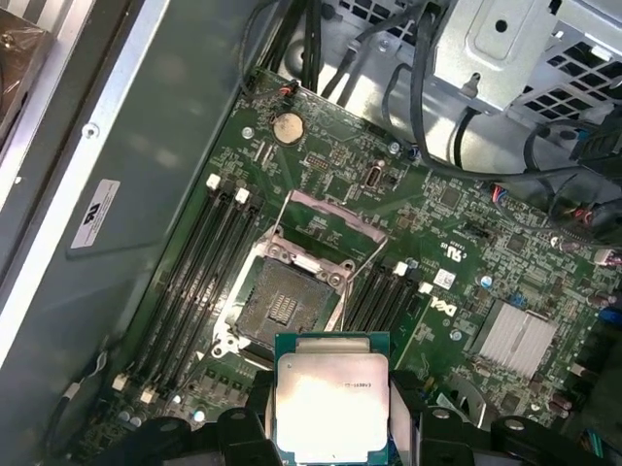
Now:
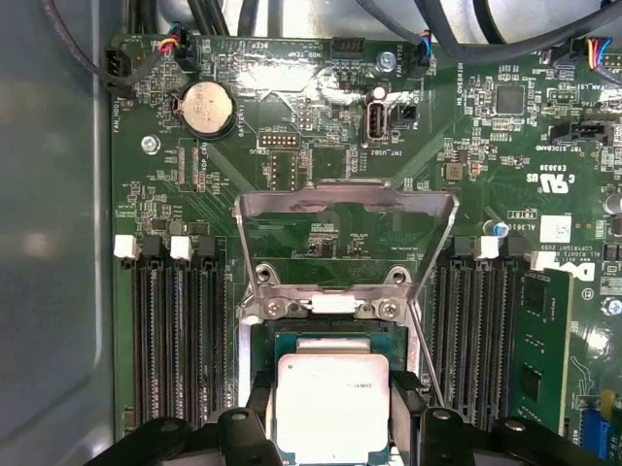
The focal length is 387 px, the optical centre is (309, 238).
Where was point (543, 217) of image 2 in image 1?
[440, 270]
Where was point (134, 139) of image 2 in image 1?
[240, 125]
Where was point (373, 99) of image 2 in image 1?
[377, 165]
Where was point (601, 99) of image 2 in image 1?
[498, 220]
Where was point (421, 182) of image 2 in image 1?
[383, 220]
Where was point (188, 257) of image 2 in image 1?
[243, 202]
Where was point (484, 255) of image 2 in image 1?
[396, 272]
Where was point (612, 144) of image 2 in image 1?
[493, 247]
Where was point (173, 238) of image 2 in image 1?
[241, 189]
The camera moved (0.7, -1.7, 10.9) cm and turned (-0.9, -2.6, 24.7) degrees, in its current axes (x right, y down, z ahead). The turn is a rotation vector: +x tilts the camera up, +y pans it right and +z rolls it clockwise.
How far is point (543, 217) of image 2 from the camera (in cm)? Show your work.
In image 1: (440, 270)
Lens distortion: small
Corrected for the turn = (440, 270) rotated by (0.9, 2.6, -24.7) degrees = (459, 202)
Parallax in x = 459 - 543 = -84 px
Pixels from centre = 459 - 309 = 150 px
Depth = (focal length * move right - pixels from centre * move ahead) / parallax = (387 * 0.7 - 150 * 10.9) / (-84) = (270.9 - 1635) / (-84) = -1364.1 / (-84) = 16.2 cm
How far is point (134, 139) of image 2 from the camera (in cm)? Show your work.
In image 1: (240, 125)
Lens distortion: small
Corrected for the turn = (240, 125) rotated by (0.9, 2.6, -24.7) degrees = (215, 155)
Parallax in x = 215 - 134 = 81 px
Pixels from centre = 215 - 309 = -94 px
Depth = (focal length * move right - pixels from centre * move ahead) / parallax = (387 * 0.7 - (-94) * 10.9) / 81 = (270.9 - (-1024.6)) / 81 = 1295.5 / 81 = 16.0 cm
